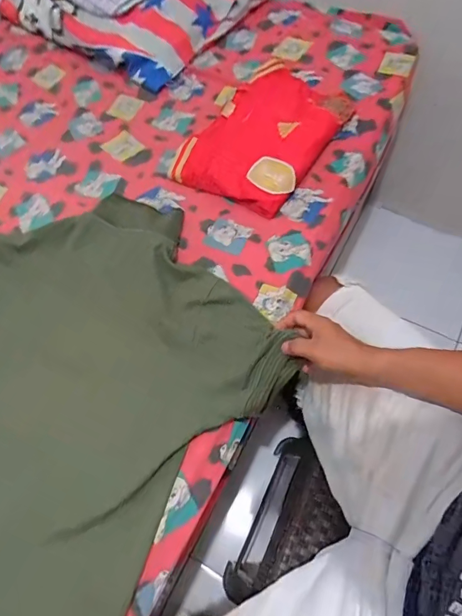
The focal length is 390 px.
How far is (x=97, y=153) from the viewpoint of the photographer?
0.724 m

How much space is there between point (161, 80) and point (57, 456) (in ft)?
2.268

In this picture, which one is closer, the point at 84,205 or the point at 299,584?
the point at 299,584

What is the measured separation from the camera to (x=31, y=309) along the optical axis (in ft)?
1.996

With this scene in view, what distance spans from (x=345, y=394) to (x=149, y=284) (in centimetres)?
32.9

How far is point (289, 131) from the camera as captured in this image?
672 mm

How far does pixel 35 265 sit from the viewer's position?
608mm

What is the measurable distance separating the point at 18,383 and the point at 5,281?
159mm

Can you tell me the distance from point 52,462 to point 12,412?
0.340 feet

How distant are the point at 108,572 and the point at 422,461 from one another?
378 millimetres

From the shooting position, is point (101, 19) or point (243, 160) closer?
point (243, 160)

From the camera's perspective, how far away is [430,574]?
0.330 m

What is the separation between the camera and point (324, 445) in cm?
53.3

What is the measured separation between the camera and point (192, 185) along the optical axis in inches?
26.67

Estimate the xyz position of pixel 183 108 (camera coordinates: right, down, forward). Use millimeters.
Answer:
(-93, -391, 767)

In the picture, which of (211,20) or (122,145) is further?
(211,20)

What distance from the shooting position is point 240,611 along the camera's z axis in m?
0.458

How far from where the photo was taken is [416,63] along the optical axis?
2.568ft

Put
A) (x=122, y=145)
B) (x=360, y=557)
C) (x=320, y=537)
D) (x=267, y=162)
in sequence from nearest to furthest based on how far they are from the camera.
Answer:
(x=360, y=557) → (x=320, y=537) → (x=267, y=162) → (x=122, y=145)

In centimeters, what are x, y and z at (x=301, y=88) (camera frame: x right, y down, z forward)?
(12.9, -40.4, 72.0)

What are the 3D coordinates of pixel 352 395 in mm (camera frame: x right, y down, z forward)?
(163, 118, 529)

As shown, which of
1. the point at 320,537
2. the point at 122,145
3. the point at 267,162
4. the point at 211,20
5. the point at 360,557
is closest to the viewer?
the point at 360,557

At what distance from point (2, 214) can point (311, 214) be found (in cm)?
53.9
